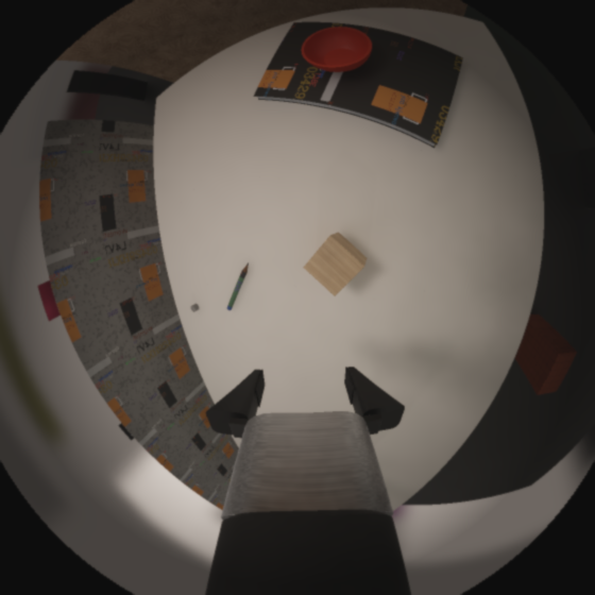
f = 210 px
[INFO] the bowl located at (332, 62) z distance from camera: 0.140 metres
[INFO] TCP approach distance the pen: 0.170 metres
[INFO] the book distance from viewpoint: 0.145 metres
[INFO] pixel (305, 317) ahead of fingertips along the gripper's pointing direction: 0.145 metres
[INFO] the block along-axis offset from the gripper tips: 0.070 metres
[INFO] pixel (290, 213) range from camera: 0.259 metres
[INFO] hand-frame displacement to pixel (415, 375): 0.176 metres to the right, 0.078 metres down, 0.091 metres forward
